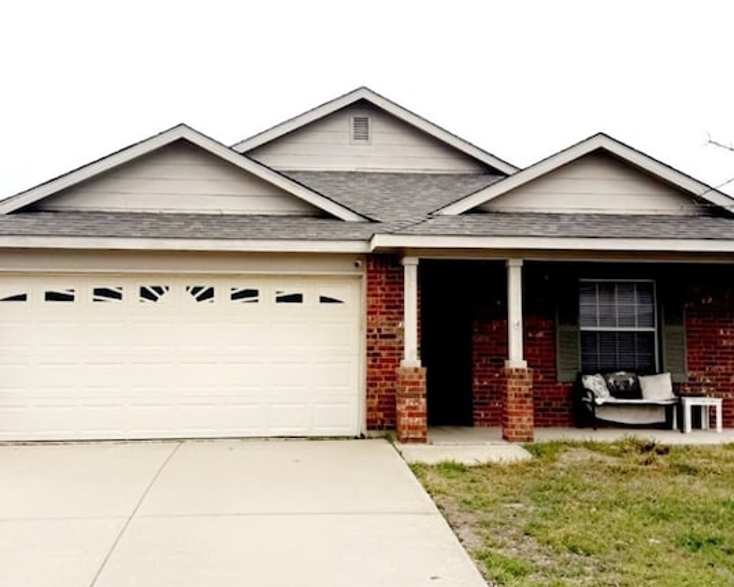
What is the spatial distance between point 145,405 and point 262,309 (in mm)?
2002

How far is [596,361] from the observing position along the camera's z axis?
943 cm

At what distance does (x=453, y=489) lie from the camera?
5.90m

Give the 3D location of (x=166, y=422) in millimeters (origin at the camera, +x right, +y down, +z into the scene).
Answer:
(-2697, 1728, 8180)

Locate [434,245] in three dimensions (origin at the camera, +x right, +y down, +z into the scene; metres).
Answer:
(0.86, -0.61, 7.83)

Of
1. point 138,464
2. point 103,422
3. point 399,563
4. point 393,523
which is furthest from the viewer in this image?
point 103,422

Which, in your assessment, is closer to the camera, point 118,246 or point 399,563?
point 399,563

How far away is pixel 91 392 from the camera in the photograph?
8072 millimetres

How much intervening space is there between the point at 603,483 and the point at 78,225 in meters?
7.17

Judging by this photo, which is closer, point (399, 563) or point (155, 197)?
point (399, 563)

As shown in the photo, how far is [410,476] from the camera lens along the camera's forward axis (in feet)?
20.7

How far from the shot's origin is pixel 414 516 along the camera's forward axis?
5.08 metres

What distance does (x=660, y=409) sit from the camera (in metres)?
9.10

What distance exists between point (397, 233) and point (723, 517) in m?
4.52

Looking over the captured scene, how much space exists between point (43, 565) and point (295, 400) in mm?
4481

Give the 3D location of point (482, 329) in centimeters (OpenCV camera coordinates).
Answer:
(174, 53, 928)

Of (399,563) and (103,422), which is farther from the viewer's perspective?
(103,422)

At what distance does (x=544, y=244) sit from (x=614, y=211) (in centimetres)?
192

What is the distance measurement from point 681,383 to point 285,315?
604 centimetres

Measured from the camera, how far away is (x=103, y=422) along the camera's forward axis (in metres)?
8.08

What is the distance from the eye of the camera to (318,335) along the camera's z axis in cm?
844

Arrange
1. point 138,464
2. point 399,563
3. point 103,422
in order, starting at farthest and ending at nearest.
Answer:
point 103,422
point 138,464
point 399,563

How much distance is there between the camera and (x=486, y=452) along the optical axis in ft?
24.8
